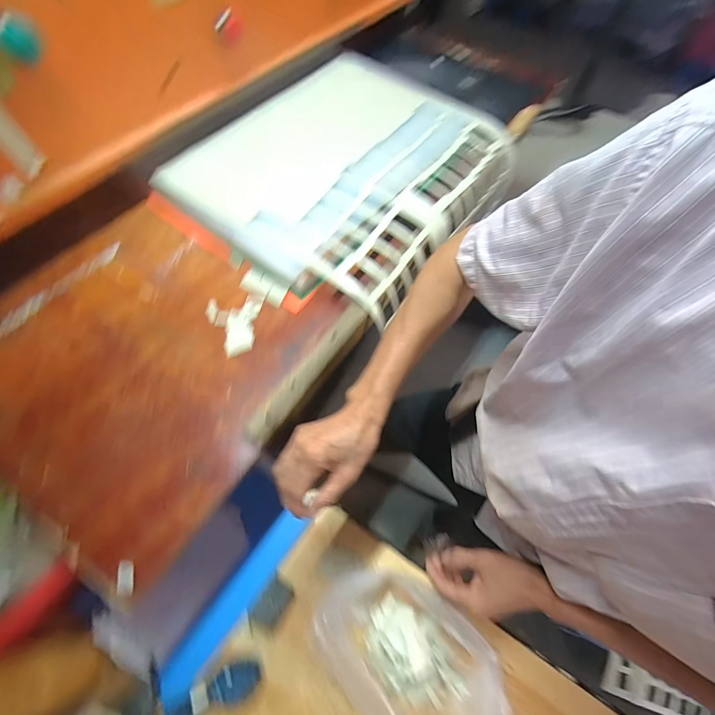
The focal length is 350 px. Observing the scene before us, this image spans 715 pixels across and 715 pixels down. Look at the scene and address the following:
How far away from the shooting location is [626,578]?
289 mm

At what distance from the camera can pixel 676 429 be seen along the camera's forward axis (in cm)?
21.3

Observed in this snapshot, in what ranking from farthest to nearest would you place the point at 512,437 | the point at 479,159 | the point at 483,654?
the point at 479,159
the point at 483,654
the point at 512,437

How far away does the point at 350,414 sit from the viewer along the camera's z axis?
41.6cm

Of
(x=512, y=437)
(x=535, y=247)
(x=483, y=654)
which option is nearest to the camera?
(x=535, y=247)

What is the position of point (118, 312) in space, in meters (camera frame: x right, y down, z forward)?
(-0.372, -0.070, 0.547)

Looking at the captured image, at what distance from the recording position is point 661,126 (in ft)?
0.680

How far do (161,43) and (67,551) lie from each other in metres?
0.793

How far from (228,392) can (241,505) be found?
0.781 ft

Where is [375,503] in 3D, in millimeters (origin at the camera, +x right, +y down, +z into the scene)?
(64, 530, 1278)

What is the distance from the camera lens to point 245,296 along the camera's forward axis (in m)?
0.572

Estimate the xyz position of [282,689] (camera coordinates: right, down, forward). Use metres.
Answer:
(-0.108, 0.480, 0.509)

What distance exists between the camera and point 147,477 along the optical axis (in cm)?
43.8

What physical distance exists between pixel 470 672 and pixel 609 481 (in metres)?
0.464

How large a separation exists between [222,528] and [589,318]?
1.996 ft

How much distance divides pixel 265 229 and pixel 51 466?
0.438 metres

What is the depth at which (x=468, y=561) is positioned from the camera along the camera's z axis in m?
0.464

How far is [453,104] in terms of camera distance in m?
0.793

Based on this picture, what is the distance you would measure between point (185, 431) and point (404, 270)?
0.417 metres

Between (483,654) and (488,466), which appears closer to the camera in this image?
(488,466)

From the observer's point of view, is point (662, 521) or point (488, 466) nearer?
point (662, 521)

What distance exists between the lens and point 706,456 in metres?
0.195

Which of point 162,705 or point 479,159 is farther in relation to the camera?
point 479,159
